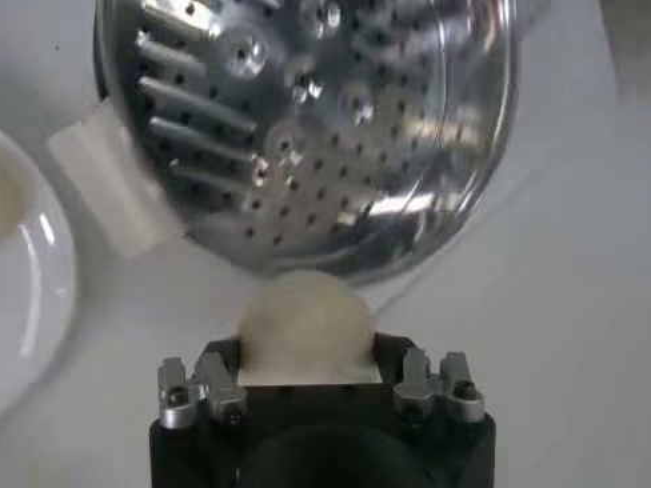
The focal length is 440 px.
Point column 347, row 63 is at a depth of 36.4 cm.
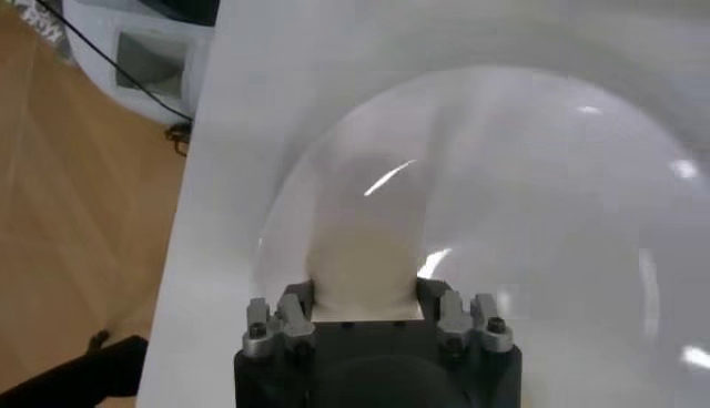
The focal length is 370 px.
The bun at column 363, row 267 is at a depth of 22.9 cm.
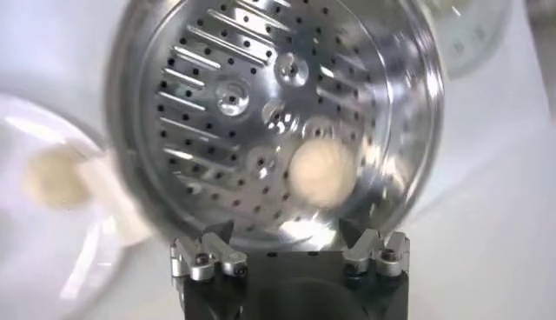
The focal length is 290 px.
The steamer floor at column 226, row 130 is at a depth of 30.3 cm.
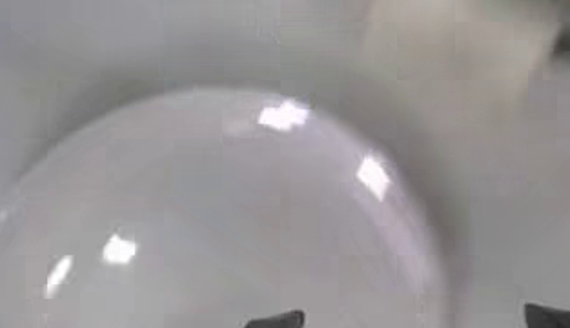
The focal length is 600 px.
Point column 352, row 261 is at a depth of 44.2 cm.
